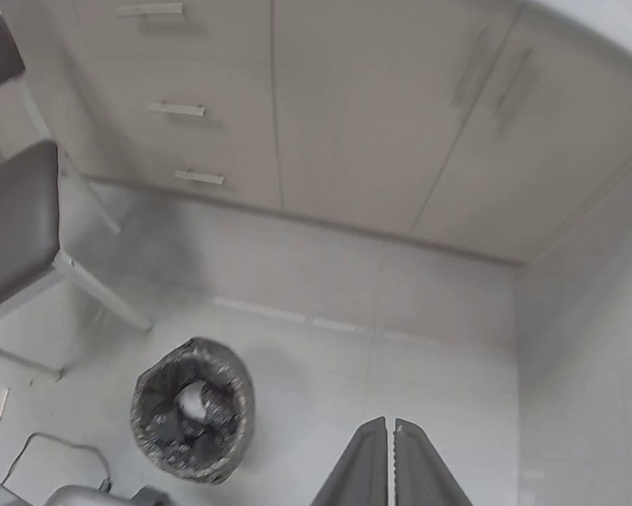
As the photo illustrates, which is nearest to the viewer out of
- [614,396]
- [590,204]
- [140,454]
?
[614,396]

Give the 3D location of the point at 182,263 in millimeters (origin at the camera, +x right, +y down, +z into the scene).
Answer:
(-420, 32, 986)

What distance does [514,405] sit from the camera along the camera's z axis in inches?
30.22

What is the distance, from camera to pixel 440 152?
61.6 cm

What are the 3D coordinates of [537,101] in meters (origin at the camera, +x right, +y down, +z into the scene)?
(0.382, -0.278, 0.443)

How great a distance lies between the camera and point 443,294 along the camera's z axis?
0.945 m

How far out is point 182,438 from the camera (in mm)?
592

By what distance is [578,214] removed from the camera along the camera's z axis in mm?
630

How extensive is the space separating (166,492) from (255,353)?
440 mm

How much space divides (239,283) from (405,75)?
0.716 metres

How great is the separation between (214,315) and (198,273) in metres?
0.149

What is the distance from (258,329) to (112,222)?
1.977ft

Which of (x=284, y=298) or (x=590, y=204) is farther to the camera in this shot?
(x=284, y=298)

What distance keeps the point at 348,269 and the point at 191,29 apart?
0.742 meters

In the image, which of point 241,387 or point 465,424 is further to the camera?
point 465,424

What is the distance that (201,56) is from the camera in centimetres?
55.7

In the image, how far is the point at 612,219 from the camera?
52.5 cm

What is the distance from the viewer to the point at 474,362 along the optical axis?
2.751 ft

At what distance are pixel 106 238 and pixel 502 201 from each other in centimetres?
122.7

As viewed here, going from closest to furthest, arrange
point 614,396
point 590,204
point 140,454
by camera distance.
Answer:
point 614,396 → point 590,204 → point 140,454

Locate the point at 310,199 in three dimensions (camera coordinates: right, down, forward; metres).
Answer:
(-0.018, -0.146, 0.874)

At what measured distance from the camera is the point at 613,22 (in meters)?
0.320

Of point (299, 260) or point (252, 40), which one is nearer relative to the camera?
point (252, 40)
